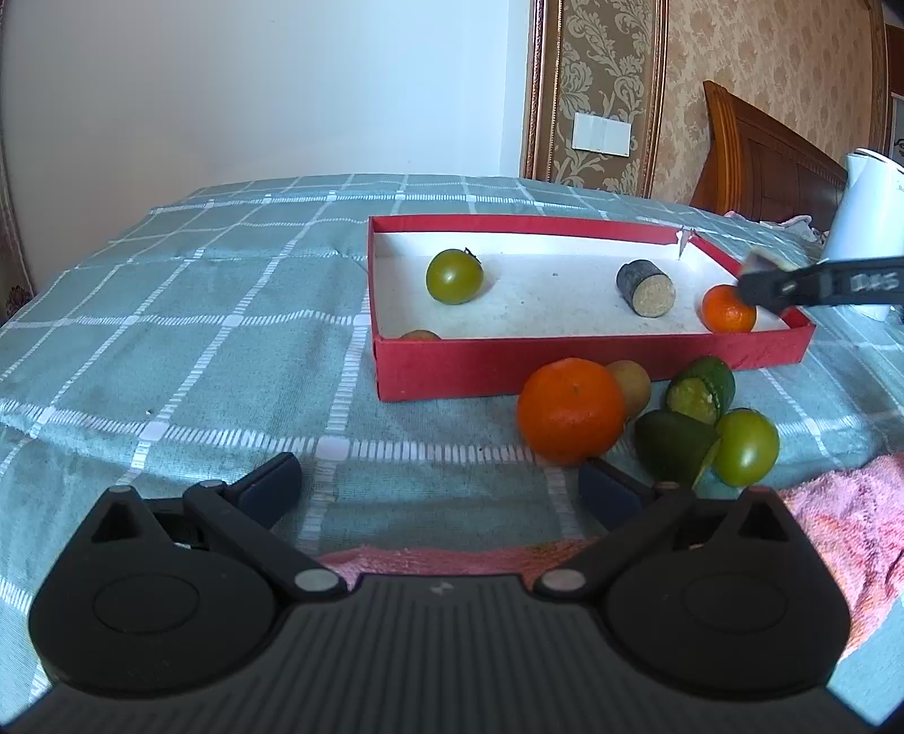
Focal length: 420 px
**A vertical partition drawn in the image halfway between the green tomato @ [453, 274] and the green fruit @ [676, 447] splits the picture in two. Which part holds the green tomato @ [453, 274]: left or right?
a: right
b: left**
b

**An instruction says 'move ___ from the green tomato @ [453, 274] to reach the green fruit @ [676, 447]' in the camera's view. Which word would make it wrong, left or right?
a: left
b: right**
a

